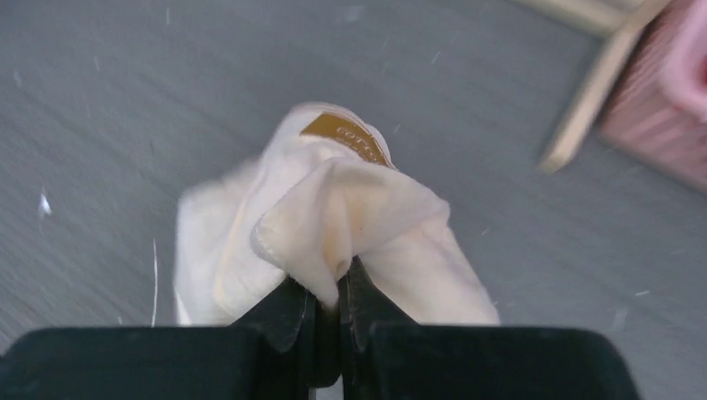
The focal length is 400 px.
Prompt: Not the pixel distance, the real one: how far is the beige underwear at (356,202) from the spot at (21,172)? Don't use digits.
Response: Three hundred twenty-six millimetres

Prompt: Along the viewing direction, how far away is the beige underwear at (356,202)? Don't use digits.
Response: One hundred twenty-three millimetres

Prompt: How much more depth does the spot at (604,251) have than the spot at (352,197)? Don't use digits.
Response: One hundred sixty-seven millimetres

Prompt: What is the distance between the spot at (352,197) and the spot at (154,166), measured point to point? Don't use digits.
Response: Two hundred forty-five millimetres

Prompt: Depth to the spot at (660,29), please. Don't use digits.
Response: Two hundred eighty-eight millimetres

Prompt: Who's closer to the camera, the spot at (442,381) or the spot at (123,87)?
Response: The spot at (442,381)

